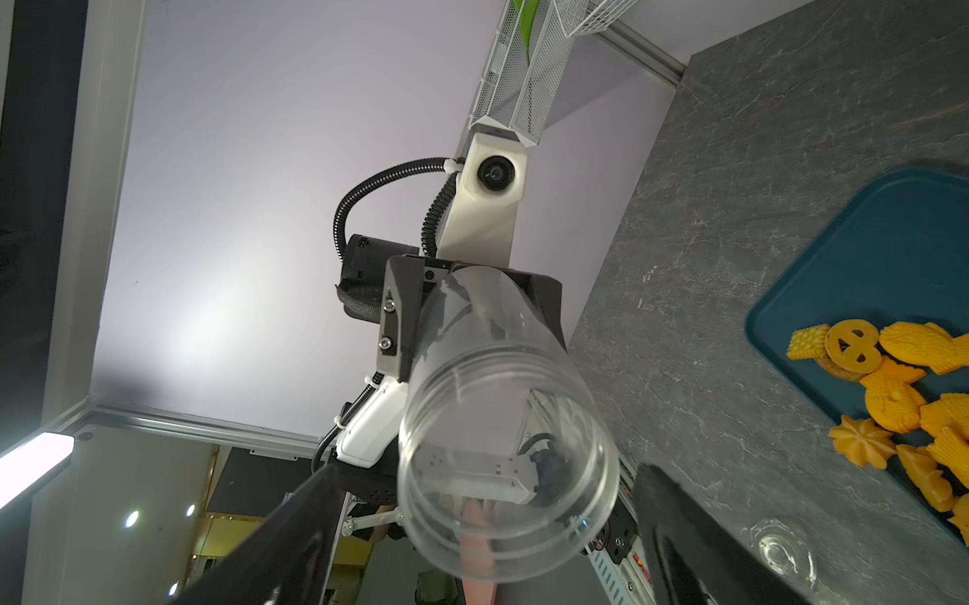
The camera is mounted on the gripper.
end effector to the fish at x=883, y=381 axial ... 184 mm
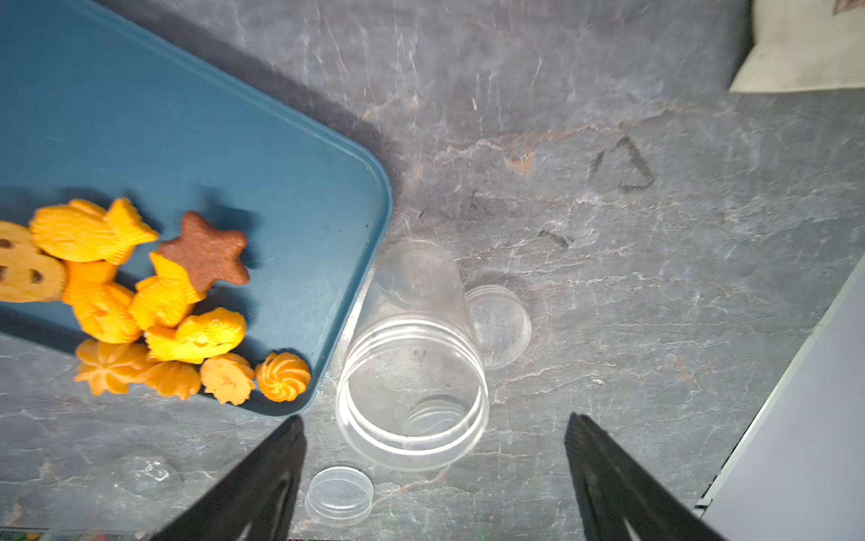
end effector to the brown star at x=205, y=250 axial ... 117 mm
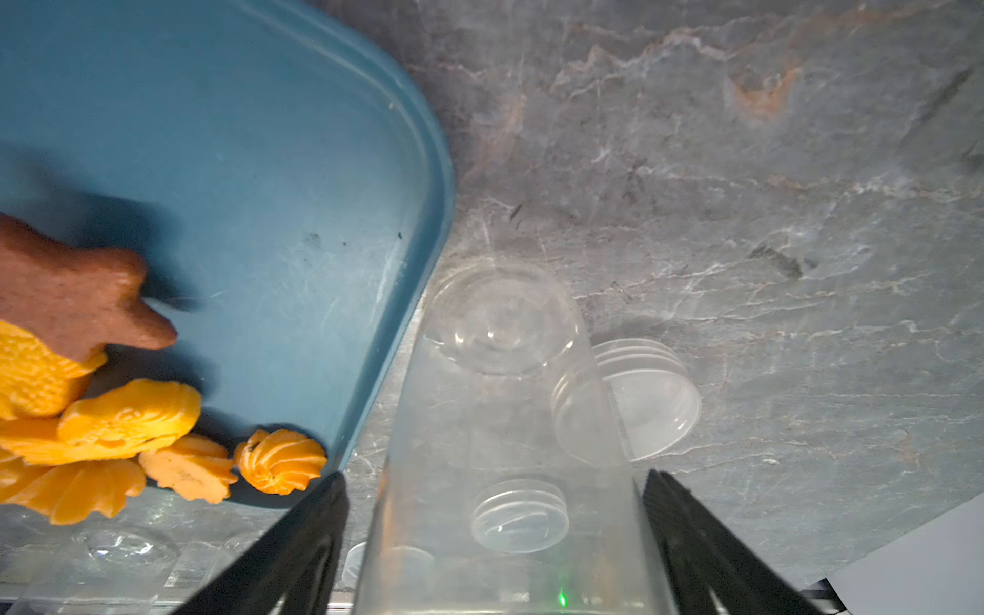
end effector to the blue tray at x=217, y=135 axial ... 42 mm
